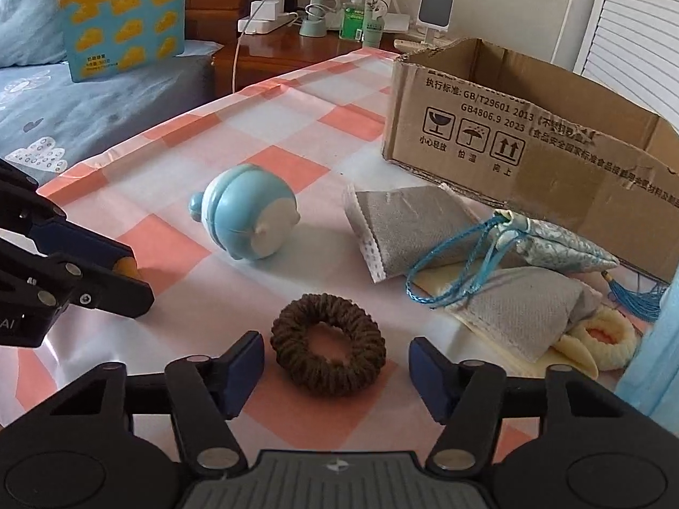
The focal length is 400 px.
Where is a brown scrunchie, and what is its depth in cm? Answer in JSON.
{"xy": [328, 377], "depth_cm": 14.6}
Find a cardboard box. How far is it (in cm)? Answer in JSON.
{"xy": [522, 135], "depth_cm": 22.7}
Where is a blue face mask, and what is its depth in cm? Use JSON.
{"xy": [665, 370], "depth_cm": 12.2}
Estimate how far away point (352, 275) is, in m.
0.205
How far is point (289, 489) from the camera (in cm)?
5.0
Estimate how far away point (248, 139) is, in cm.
30.0
